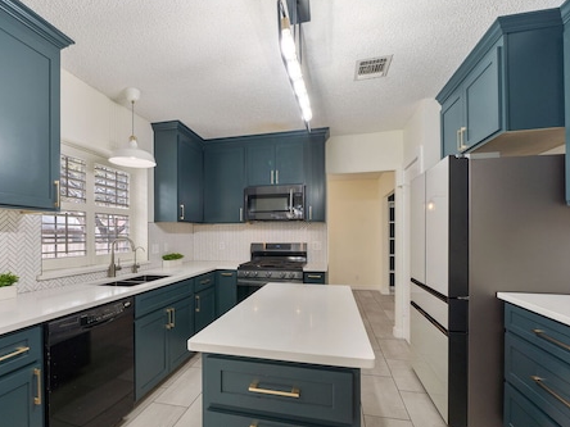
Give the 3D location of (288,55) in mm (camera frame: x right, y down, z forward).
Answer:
(3, -813, 1651)

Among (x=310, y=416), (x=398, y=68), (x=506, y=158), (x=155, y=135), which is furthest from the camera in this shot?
(x=155, y=135)

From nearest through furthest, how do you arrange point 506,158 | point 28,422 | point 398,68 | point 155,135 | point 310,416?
point 310,416 < point 28,422 < point 506,158 < point 398,68 < point 155,135

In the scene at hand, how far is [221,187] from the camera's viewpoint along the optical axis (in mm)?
4091

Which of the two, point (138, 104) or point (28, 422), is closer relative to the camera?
point (28, 422)

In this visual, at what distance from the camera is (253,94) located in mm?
2862

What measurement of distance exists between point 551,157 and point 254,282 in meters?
2.62

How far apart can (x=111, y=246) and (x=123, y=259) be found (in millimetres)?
202

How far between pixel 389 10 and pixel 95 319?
98.6 inches

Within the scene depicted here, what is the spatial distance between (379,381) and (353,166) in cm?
263

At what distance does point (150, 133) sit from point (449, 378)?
3.66 metres

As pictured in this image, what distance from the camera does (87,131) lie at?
2546 mm

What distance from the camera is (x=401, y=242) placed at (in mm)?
3736

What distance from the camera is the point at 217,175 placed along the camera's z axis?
412 cm

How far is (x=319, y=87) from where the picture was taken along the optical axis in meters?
2.82

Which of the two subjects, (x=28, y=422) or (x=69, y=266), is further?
(x=69, y=266)

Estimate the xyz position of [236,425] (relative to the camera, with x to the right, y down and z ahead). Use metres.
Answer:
(-0.17, 0.75, 1.00)

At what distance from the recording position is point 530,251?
194cm

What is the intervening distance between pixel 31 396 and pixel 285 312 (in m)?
1.29

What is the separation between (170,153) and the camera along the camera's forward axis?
351 centimetres

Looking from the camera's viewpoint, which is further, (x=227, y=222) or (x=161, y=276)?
(x=227, y=222)

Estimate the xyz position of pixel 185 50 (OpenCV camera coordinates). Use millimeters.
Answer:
(-718, -1139, 2174)

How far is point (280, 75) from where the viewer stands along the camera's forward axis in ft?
8.37
